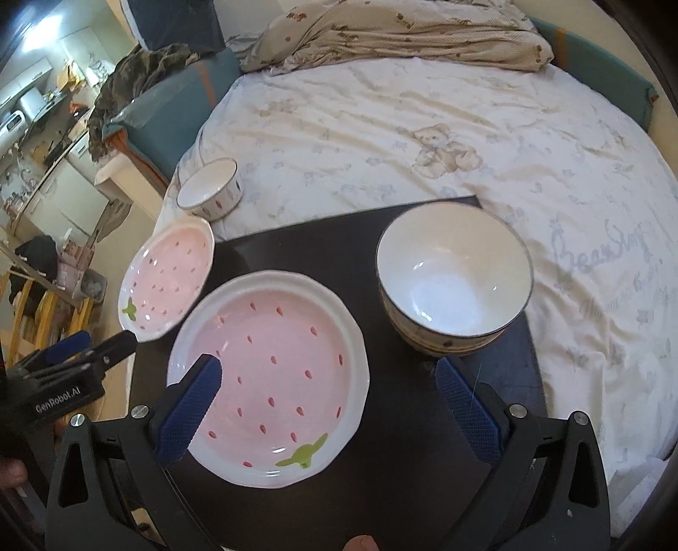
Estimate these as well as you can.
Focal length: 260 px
Q: I'd like the distance from the camera to the surface at x=265, y=457. Use meters.
A: I'd say 0.181m.
Q: Give me the depth of the soft bedsheet near x=423, y=127. Use meters.
A: 0.361m from the camera.
Q: Camera-to-black board near x=322, y=237 range (meters)?
A: Close to 0.306m.
